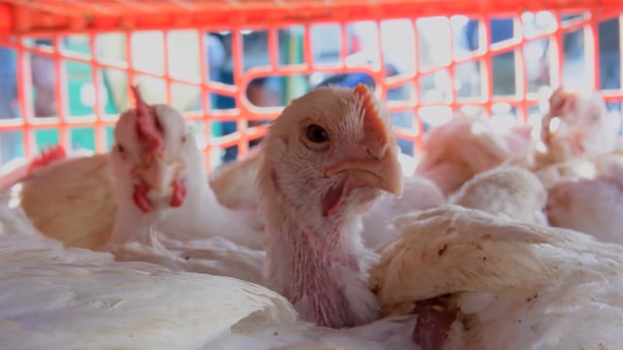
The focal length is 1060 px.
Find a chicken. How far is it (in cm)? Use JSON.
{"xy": [325, 201], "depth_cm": 54.6}
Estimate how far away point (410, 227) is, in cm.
52.7
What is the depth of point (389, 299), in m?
0.528
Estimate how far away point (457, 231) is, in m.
0.503
